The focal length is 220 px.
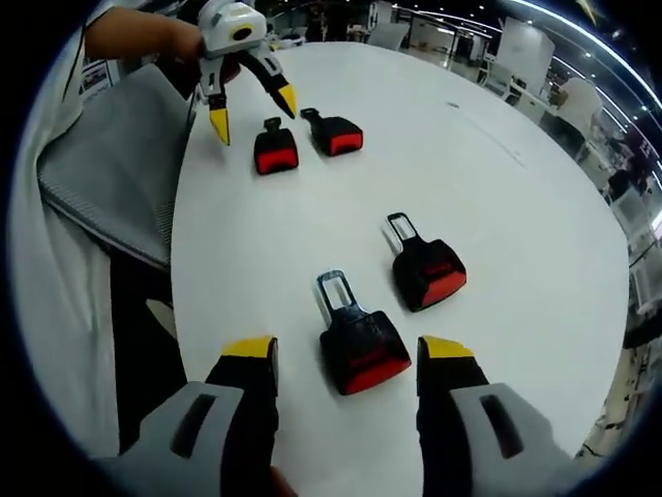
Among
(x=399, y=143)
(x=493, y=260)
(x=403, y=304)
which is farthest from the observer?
(x=399, y=143)

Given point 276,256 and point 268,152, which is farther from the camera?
point 268,152

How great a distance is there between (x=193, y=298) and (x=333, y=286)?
0.119 meters

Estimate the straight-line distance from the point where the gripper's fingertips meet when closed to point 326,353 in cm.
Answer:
1.2

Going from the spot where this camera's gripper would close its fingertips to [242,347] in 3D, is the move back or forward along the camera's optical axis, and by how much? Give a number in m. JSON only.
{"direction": "back", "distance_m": 0.039}

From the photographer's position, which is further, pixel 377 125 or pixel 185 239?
pixel 377 125

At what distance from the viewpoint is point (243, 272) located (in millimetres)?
170

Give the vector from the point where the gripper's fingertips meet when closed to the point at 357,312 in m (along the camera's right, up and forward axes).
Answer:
(0.009, 0.021, 0.012)

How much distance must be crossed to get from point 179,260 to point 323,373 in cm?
16.4

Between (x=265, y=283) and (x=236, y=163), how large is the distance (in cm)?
18.0

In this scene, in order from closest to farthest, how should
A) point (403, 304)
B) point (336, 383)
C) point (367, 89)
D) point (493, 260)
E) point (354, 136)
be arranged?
point (336, 383) < point (403, 304) < point (493, 260) < point (354, 136) < point (367, 89)

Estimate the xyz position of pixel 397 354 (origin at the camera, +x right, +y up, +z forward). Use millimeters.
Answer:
(36, -63, 116)

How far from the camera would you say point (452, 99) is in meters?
0.453

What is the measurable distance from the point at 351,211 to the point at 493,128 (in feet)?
1.747

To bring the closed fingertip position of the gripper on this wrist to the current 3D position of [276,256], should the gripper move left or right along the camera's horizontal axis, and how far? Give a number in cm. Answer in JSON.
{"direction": "left", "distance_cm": 5.4}

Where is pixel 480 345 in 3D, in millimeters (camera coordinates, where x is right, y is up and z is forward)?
(121, -81, 142)

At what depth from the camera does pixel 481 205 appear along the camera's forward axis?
0.773 feet

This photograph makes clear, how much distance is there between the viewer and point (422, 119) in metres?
0.350

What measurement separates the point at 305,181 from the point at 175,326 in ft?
0.645

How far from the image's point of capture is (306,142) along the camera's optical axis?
27.8cm

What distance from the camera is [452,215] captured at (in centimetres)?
22.0

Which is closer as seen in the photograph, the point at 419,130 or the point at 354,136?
the point at 354,136

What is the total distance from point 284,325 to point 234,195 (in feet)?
0.505

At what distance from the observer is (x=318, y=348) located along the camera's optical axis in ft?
0.464

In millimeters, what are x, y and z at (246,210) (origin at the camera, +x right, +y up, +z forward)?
(-91, 38, 207)

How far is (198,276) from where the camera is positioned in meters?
0.164

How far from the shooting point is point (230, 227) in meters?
0.194
